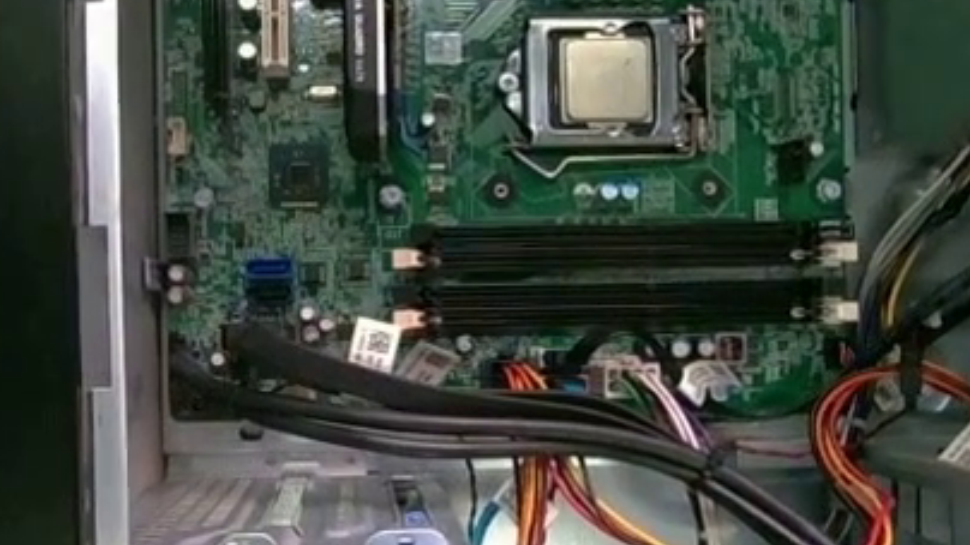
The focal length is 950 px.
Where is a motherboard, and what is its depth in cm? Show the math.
Pixel: (503, 15)
Edge pixels: (164, 86), (846, 86)
Size in the image = 846 - 164 = 682 px
Actual size ≈ 24.4 cm
Depth = focal length * actual size / size in the image = 950 * 24.4 / 682 = 34.0 cm
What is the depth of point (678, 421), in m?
0.29
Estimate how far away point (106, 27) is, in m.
0.19
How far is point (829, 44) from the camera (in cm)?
33.9
